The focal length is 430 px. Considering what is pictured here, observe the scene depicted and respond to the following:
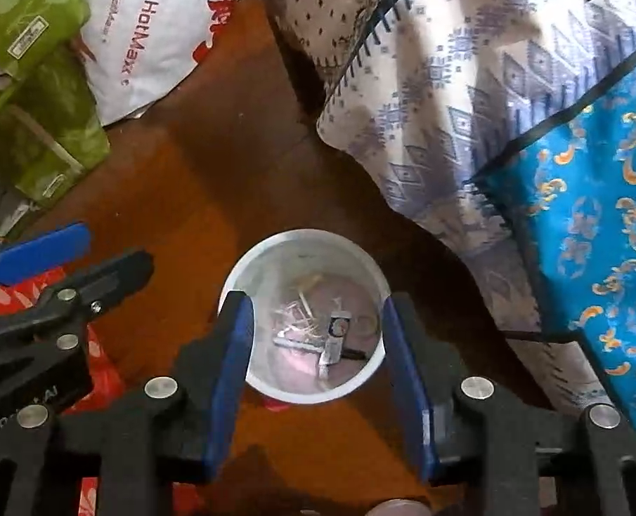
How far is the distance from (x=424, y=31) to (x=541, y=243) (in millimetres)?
129

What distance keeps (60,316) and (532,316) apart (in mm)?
255

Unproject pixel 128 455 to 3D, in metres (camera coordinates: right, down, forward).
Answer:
(-0.031, 0.034, 0.063)

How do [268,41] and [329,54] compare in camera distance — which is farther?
[268,41]

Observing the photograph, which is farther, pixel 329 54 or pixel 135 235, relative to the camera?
pixel 135 235

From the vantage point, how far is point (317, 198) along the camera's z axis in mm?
652

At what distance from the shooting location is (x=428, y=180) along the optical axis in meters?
0.265

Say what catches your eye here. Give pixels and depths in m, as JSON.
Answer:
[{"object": "white bin", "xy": [255, 276], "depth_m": 0.487}, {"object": "wooden floor", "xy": [198, 184], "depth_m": 0.688}]

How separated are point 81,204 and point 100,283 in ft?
2.272

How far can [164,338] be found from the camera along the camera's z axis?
642 mm

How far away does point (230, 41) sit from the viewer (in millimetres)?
743

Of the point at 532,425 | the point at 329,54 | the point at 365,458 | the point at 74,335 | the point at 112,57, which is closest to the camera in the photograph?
the point at 532,425

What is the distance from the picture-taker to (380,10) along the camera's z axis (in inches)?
7.95

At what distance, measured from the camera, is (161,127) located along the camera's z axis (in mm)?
726

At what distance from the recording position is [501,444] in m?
0.066

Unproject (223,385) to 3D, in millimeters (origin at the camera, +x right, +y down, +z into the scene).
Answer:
(-20, 27, 88)

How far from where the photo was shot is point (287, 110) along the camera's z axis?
2.271 feet

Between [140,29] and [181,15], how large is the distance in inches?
3.07
